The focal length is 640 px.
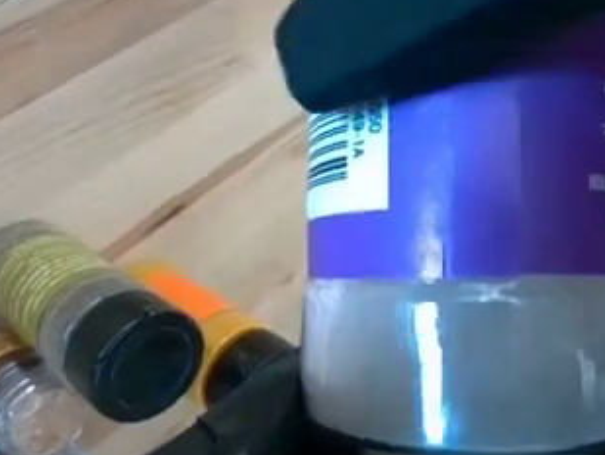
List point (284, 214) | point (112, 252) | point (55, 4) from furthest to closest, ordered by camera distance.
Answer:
point (284, 214) > point (112, 252) > point (55, 4)

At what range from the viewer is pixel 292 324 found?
0.446m

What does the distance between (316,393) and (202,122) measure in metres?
0.278

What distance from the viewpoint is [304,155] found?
15.90 inches

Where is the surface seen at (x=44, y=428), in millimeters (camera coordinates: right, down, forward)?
(-107, 84, 281)

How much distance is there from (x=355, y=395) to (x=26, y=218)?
0.839ft

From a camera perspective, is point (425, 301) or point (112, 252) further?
point (112, 252)

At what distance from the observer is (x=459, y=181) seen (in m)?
0.075

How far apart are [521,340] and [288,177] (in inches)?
13.13

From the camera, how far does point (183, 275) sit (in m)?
0.337

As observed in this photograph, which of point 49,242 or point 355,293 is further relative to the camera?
point 49,242

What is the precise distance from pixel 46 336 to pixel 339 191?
19.4 cm

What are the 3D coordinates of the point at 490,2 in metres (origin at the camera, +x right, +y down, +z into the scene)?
(0.018, -0.022, 0.060)

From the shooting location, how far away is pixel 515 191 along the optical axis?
74mm

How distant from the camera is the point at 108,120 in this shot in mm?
313

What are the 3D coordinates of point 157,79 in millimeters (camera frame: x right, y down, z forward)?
(-68, -71, 323)

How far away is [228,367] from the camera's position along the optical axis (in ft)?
0.937

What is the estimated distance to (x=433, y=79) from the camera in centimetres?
7.3

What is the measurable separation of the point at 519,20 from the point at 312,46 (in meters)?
0.026

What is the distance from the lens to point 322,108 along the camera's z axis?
0.081 meters

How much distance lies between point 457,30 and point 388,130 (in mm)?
17

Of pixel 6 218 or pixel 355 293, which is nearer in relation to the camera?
pixel 355 293

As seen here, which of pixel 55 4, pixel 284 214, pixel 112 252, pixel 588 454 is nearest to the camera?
pixel 588 454
